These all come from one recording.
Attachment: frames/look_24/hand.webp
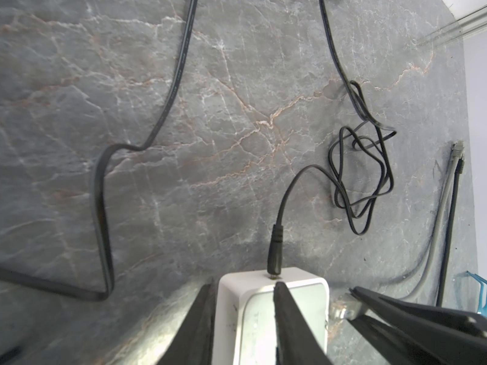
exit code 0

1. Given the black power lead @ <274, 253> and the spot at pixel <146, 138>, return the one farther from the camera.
the black power lead @ <274, 253>
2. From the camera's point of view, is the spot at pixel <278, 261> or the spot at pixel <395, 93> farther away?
the spot at pixel <395, 93>
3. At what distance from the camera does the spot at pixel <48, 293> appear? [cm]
approx. 7.7 centimeters
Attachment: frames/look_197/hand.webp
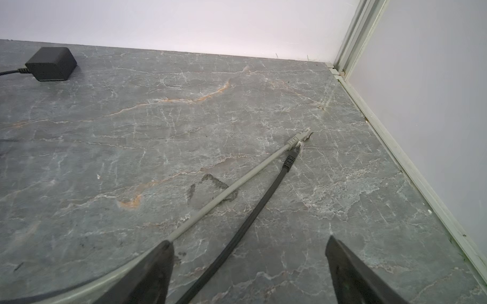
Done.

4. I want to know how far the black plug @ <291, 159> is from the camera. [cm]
approx. 20.4 centimeters
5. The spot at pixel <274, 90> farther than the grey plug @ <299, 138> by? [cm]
approx. 8.2 centimeters
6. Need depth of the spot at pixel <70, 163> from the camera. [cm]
approx. 19.4 centimeters
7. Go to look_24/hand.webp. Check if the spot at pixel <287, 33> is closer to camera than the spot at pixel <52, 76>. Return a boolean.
false
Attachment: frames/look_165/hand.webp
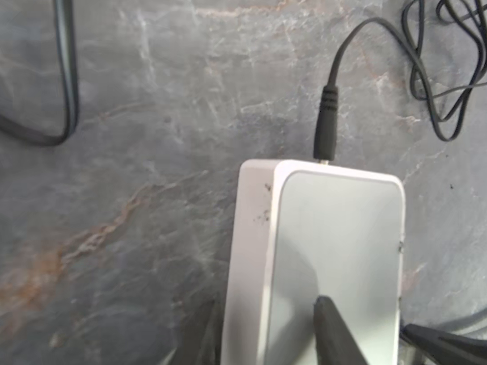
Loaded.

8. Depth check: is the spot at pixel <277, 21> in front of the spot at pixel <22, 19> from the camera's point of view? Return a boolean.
false
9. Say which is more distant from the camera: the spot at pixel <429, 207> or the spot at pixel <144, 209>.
the spot at pixel <429, 207>
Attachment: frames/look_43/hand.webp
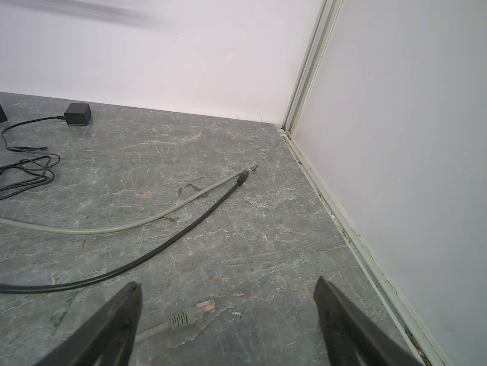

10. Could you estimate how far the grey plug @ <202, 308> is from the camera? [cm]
approx. 20.6 centimeters
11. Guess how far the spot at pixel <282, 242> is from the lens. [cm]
approx. 30.3 centimeters
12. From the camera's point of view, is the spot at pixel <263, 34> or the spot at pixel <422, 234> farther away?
the spot at pixel <263, 34>
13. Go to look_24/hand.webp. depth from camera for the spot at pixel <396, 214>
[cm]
approx. 24.2 centimeters
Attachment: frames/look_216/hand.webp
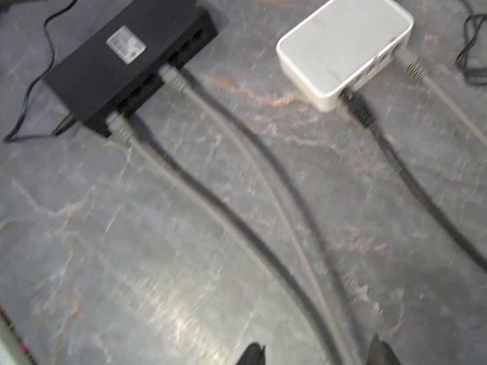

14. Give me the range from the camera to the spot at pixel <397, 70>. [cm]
approx. 24.0 centimeters
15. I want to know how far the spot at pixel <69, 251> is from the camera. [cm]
approx. 28.3 centimeters
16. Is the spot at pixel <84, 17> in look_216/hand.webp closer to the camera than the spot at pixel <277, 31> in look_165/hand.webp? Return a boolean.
false
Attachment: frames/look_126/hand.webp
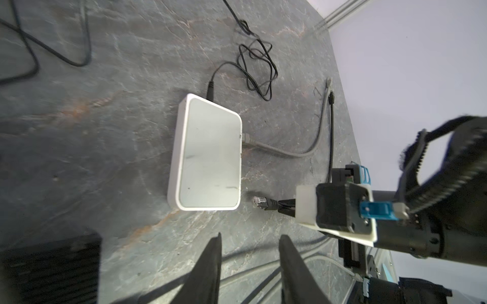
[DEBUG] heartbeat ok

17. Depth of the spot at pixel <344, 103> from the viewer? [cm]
approx. 57.9 centimeters
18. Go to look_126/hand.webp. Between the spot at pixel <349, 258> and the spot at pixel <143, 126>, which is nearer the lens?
the spot at pixel <143, 126>
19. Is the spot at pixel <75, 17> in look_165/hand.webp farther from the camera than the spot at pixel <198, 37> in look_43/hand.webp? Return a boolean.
false
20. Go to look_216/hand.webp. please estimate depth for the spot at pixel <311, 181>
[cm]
approx. 23.5 centimeters
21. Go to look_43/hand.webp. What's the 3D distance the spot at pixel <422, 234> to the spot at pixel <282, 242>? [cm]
approx. 20.1 centimeters
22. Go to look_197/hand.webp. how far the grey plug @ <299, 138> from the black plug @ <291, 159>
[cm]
approx. 3.5 centimeters
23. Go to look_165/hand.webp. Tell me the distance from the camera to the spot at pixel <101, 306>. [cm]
approx. 9.2 centimeters
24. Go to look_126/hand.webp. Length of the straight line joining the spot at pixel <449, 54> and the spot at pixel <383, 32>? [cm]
approx. 19.0 centimeters
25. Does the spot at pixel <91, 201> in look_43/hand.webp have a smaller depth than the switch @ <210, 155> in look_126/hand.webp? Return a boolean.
false
